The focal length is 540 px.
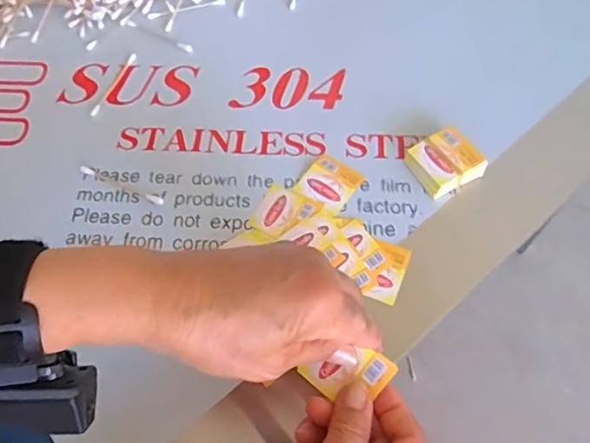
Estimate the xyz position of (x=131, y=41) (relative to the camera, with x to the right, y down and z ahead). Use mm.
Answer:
(-149, -163, 488)

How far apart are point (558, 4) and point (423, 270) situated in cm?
30.3

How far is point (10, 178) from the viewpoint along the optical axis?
41.6cm

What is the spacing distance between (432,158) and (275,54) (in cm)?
16.9

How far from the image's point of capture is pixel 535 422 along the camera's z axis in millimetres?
764

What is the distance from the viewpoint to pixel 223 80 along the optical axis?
1.520 ft

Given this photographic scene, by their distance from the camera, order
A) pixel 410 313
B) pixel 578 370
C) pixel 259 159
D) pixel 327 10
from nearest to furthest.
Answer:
1. pixel 410 313
2. pixel 259 159
3. pixel 327 10
4. pixel 578 370

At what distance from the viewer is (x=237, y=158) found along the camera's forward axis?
42.8 cm

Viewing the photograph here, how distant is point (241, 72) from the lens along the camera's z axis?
46.7cm

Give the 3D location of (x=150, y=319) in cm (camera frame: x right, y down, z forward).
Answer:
(-6.3, 4.3, 23.6)

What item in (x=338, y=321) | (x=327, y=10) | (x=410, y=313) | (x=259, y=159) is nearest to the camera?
(x=338, y=321)

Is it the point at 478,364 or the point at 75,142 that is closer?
the point at 75,142

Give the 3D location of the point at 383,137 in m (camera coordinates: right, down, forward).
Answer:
(0.070, -0.067, 0.436)

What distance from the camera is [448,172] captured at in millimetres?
401

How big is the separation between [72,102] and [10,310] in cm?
27.8

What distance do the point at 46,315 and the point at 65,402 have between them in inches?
2.08

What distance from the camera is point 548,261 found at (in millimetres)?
867

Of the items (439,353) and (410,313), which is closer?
(410,313)

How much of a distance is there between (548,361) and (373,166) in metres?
0.54

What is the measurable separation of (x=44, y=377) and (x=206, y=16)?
1.190 ft

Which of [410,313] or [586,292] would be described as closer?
[410,313]

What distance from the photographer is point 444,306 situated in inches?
14.61

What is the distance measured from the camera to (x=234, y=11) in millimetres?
501
